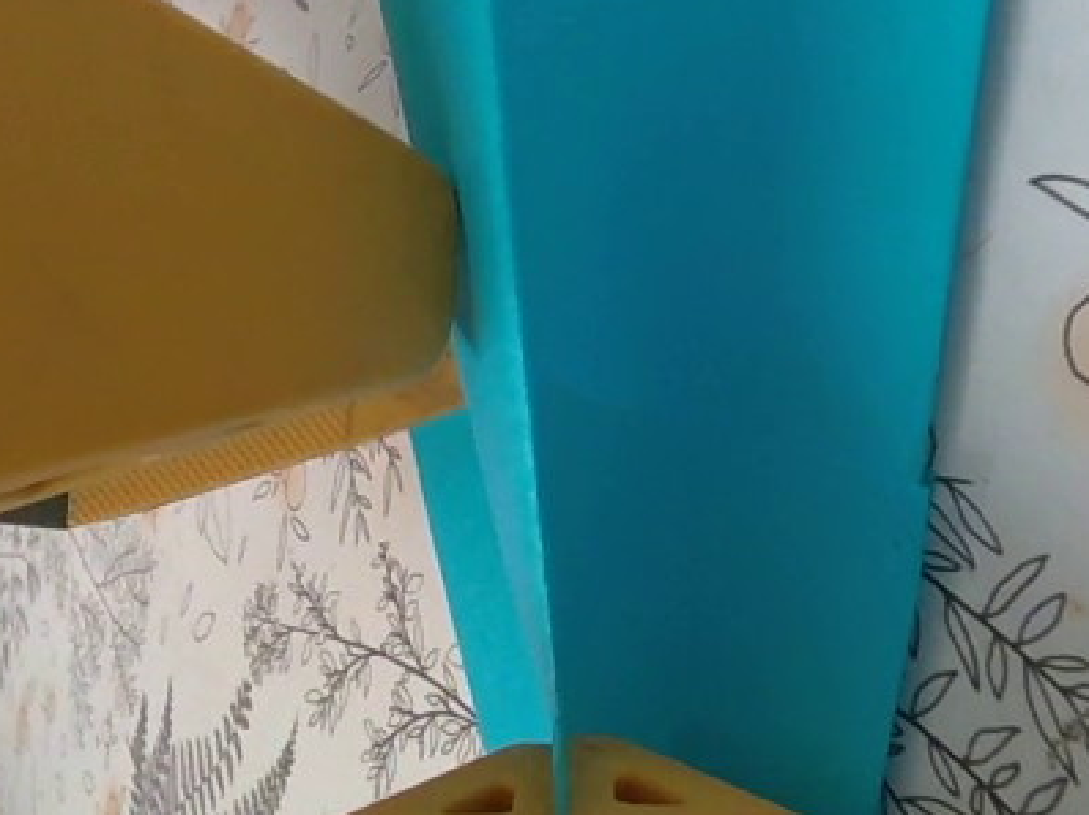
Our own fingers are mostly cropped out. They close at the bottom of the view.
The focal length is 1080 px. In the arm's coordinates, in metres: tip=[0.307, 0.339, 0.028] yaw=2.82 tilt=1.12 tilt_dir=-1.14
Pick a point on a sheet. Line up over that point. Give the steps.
Sheet: pixel (748, 244)
Going straight down, the gripper lands at: (685, 786)
Gap right in the image ~ 0.026 m
Gap up in the image ~ 0.041 m
Image right, in the arm's axes = (cos(yaw), sin(yaw)) = (cos(2.82), sin(2.82)) = (-0.949, 0.316)
Image up, in the arm's axes = (-sin(yaw), cos(yaw)) = (-0.316, -0.949)
Move = gap right * image right + gap up * image up = 0.026 * (-0.949, 0.316) + 0.041 * (-0.316, -0.949) = (-0.038, -0.031) m
New position = tip + move = (0.307, 0.339) + (-0.038, -0.031) = (0.269, 0.308) m
Distance to move = sqrt((-0.038)**2 + (-0.031)**2) = 0.049 m
Lined up to begin with (within 0.02 m)? 0.049 >= 0.02, so no
